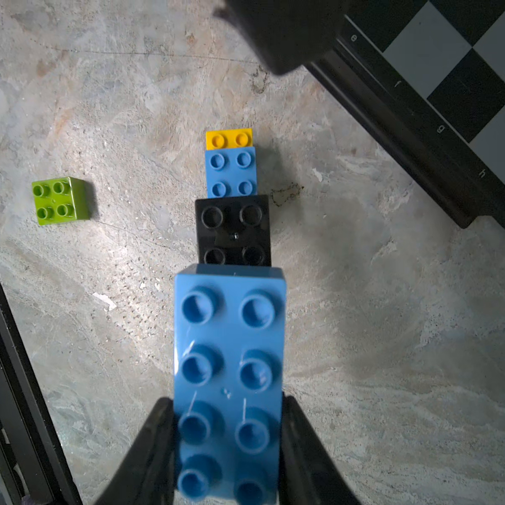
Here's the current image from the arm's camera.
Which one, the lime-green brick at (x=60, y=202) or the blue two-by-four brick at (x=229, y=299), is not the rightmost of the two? The lime-green brick
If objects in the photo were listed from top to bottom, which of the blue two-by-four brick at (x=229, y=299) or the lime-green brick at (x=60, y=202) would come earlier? The lime-green brick
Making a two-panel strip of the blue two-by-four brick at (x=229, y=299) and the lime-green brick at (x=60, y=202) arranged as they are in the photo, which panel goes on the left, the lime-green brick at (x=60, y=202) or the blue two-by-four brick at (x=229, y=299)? The lime-green brick
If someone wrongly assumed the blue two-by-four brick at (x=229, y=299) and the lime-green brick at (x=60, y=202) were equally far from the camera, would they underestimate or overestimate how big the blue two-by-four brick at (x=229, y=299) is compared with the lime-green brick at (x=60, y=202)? Overestimate
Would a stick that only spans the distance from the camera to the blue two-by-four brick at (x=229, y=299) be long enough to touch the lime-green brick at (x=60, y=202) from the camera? No
